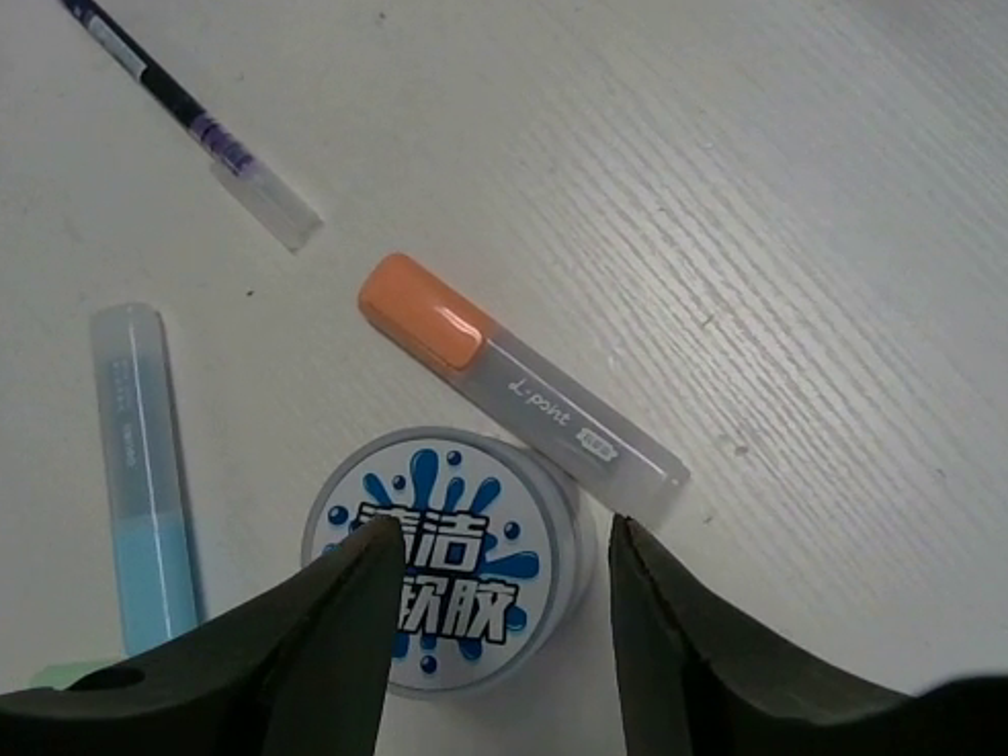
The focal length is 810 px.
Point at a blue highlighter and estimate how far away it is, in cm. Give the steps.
Position in the image: (150, 527)
Edges: (106, 482), (180, 473)
Span in pixels = sqrt((180 - 106)**2 + (482 - 473)**2) = 75 px
True span ~ 2.3 cm
Depth = focal length * true span / span in pixels = 810 * 2.3 / 75 = 24.8 cm
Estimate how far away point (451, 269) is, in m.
0.261
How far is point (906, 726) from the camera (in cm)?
4.0
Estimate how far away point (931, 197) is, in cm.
23.7
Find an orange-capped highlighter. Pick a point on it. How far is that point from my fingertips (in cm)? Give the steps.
Where the fingertips would meet: pixel (505, 538), depth ~ 14.9 cm
Orange-capped highlighter: pixel (490, 365), depth ~ 24.4 cm
Ahead = object depth - fingertip depth = 24.4 - 14.9 = 9.5 cm
Right of the fingertips ~ -0.9 cm
Down from the fingertips ~ -4.2 cm
Total distance = sqrt(ahead**2 + right**2 + down**2) = sqrt(9.5**2 + (-0.9)**2 + (-4.2)**2) = 10.4 cm
